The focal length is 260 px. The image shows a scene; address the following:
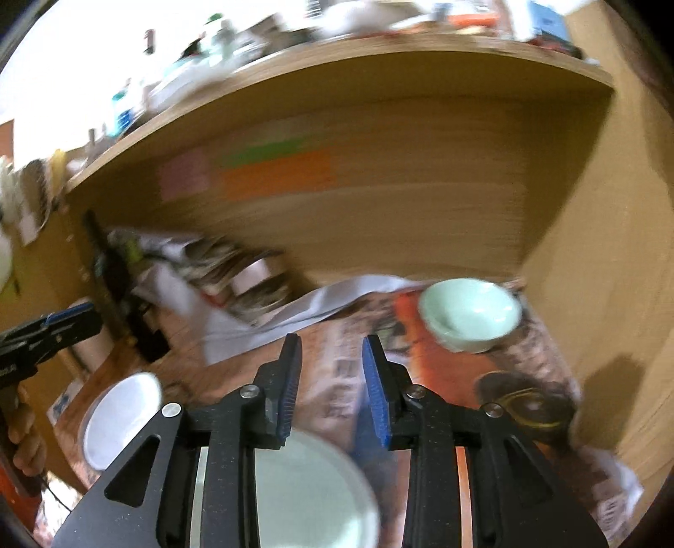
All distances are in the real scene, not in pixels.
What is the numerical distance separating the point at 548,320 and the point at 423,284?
0.217 meters

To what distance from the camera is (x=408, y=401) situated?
7.4 centimetres

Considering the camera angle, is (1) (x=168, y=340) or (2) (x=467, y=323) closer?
(2) (x=467, y=323)

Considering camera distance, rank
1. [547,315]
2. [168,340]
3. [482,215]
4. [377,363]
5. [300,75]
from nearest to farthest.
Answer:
1. [377,363]
2. [300,75]
3. [547,315]
4. [482,215]
5. [168,340]

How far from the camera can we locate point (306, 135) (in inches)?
13.85

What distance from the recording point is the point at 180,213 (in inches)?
18.83

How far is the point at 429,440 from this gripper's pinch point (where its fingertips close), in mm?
79

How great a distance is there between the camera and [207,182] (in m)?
0.428

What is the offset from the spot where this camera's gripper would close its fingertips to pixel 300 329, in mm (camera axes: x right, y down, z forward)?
(-48, 40, 275)

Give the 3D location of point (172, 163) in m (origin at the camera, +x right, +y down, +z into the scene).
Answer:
(-0.321, -0.238, 0.421)

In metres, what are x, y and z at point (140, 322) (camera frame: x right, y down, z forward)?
(-0.320, 0.072, 0.352)

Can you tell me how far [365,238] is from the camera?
417mm

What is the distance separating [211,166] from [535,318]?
0.599 meters

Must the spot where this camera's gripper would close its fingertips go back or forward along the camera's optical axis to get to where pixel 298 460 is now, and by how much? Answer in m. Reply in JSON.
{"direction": "forward", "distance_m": 0.067}

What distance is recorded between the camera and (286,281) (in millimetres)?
459

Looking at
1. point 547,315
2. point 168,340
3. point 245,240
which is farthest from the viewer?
point 245,240

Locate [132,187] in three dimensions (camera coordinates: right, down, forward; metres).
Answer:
(-0.455, -0.214, 0.445)

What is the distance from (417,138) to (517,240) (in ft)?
0.753

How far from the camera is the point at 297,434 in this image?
0.213 metres

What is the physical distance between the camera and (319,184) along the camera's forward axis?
38.9 cm

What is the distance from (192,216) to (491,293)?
0.566 metres

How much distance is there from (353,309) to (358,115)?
0.307 metres

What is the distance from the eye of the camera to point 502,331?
0.902 ft

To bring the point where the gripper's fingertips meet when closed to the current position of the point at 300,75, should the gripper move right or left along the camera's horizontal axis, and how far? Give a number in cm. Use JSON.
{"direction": "left", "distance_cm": 2.3}

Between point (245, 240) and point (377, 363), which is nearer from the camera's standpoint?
point (377, 363)

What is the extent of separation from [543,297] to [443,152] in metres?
0.253

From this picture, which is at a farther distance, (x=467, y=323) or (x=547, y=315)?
(x=467, y=323)
